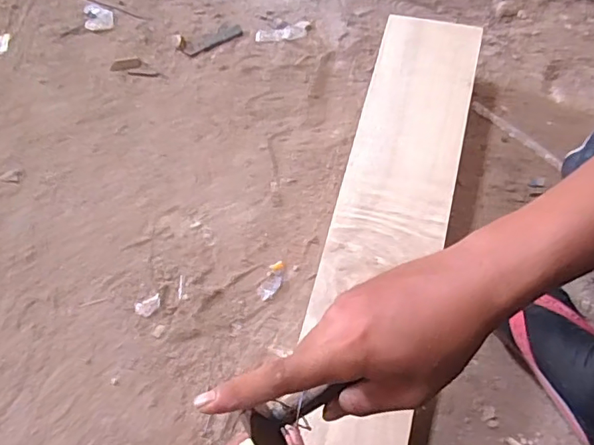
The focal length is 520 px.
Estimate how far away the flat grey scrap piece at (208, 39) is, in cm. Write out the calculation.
Edge pixels: (183, 53), (240, 26)
Physical size ≈ 10.9 cm
Size in pixels = √((240 - 183)² + (53 - 26)²) = 63 px
Depth = focal length × physical size / size in pixels = 520 × 10.9 / 63 = 90.0 cm
